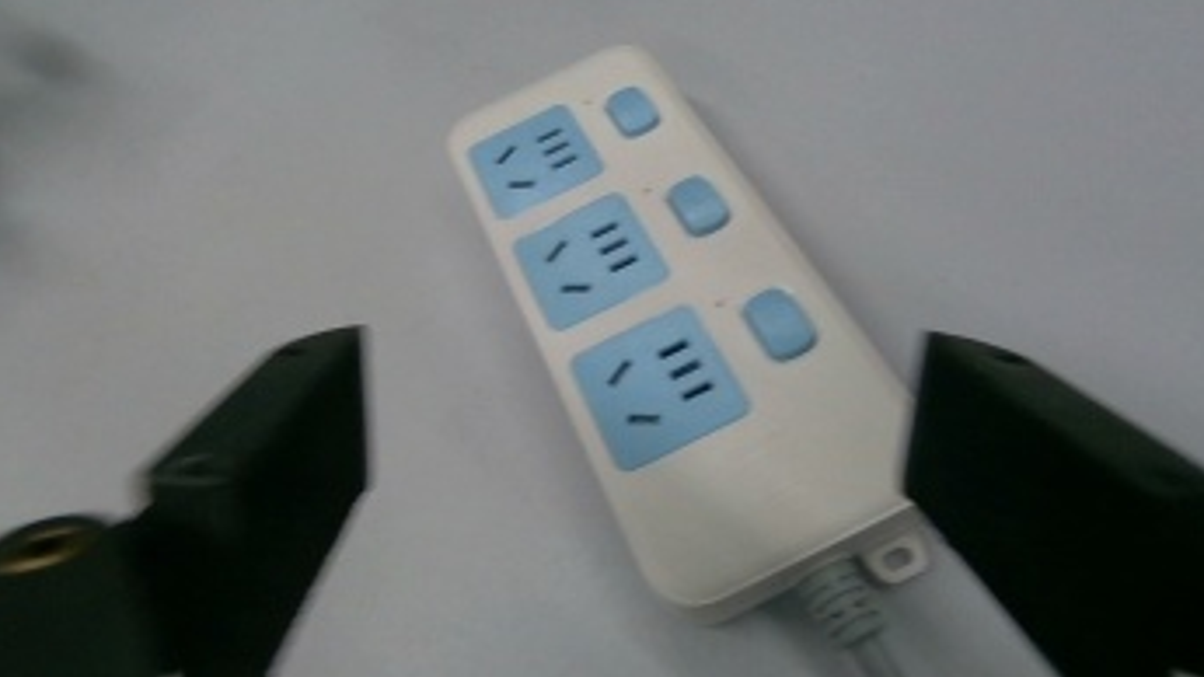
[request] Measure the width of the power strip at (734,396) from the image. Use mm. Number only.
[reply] 69
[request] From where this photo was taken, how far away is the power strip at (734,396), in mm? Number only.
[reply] 176
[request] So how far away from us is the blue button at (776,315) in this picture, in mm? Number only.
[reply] 182
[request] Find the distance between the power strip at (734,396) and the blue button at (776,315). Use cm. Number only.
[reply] 2.3
